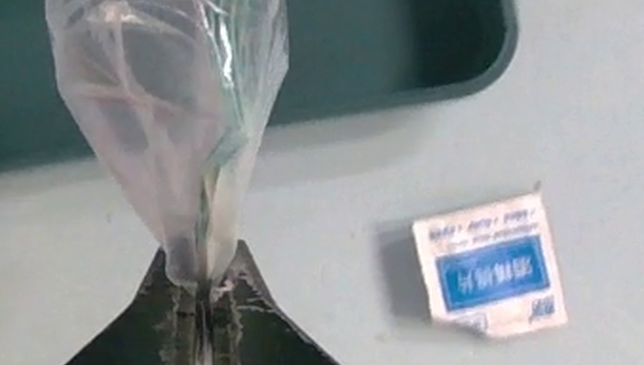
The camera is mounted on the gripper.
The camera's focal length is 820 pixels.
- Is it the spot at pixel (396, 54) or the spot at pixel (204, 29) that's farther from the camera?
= spot at pixel (396, 54)
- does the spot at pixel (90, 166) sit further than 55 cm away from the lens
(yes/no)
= no
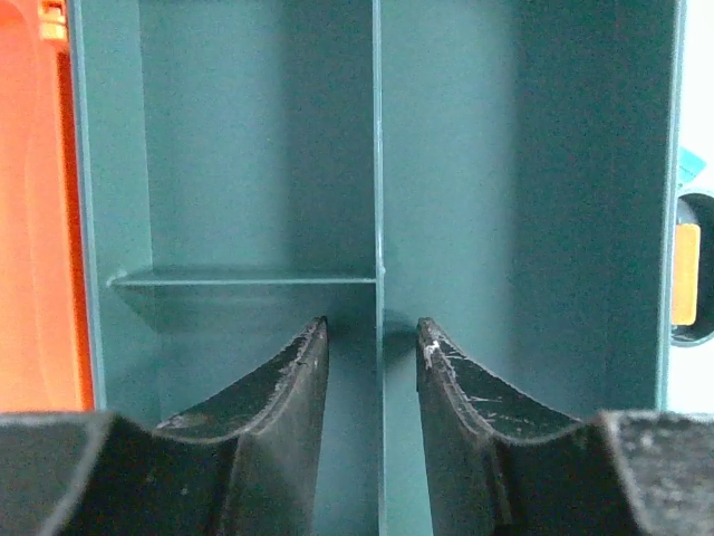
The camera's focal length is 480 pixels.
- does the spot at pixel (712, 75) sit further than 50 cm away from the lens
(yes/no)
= no
